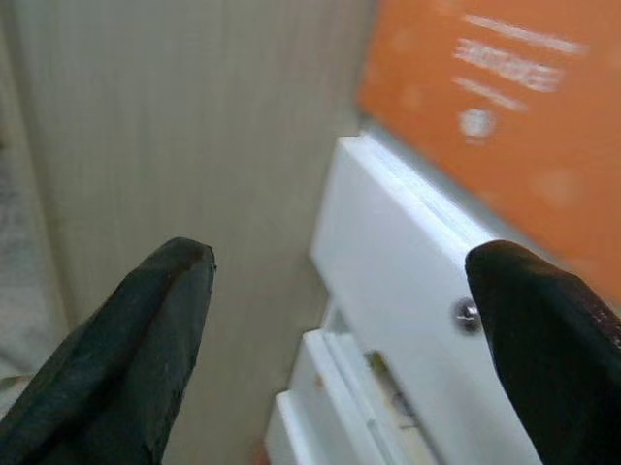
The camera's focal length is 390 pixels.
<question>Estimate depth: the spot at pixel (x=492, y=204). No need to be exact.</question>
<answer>Its depth is about 27 centimeters.</answer>
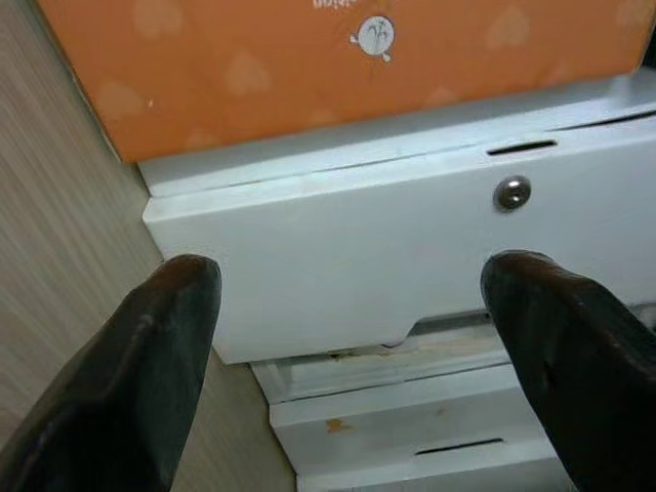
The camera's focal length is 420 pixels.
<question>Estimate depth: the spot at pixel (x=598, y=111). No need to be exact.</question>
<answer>Its depth is about 24 centimeters.</answer>
